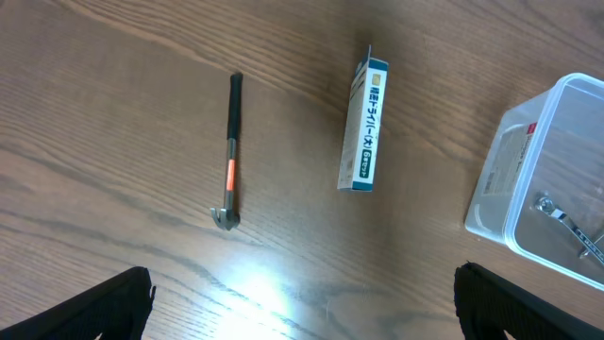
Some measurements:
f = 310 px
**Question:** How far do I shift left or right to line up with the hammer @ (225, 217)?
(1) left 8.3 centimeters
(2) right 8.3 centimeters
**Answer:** 1

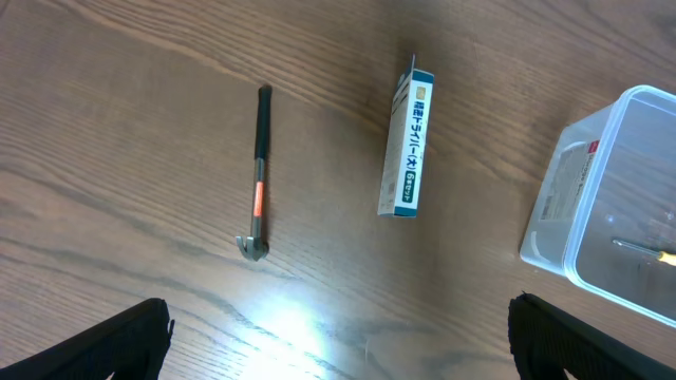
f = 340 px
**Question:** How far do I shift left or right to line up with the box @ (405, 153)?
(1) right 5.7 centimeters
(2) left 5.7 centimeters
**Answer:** 1

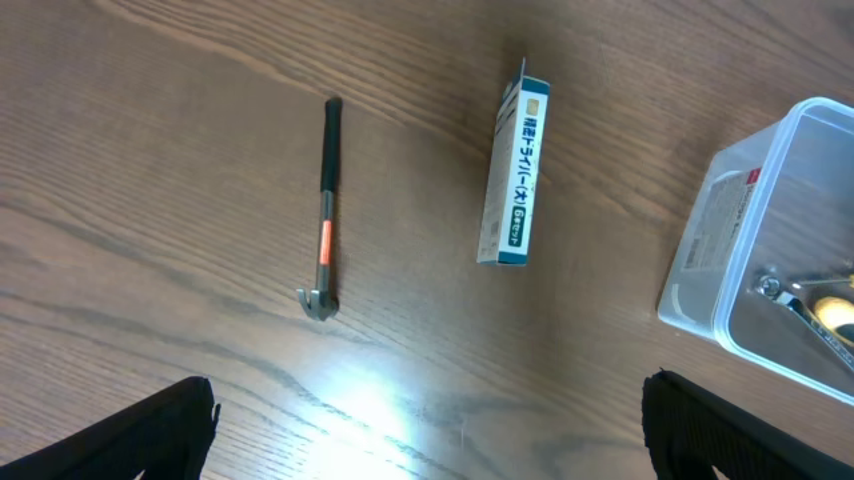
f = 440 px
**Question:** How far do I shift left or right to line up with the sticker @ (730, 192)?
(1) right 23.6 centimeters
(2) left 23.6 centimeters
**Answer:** 1

